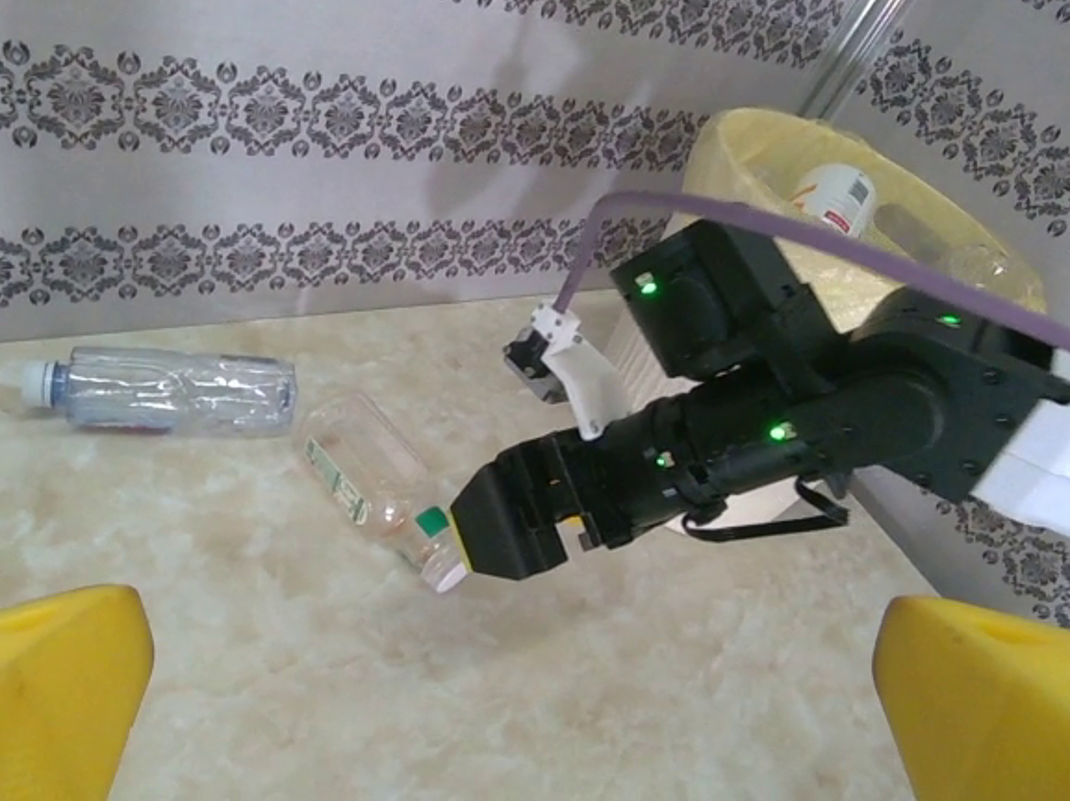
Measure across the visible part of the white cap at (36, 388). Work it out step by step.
Physical span ~ 3.2 cm
Edge pixels: (34, 407), (40, 361)
Span in pixels = sqrt((40 - 34)**2 + (407 - 361)**2) = 46 px
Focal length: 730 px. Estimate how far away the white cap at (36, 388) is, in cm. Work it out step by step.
Depth = focal length * physical span / span in pixels = 730 * 3.2 / 46 = 50.8 cm
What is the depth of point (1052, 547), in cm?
66.7
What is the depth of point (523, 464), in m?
0.368
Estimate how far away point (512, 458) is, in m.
0.373
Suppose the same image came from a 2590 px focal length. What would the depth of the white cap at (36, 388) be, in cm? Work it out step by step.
Depth = focal length * physical span / span in pixels = 2590 * 3.2 / 46 = 180.2 cm
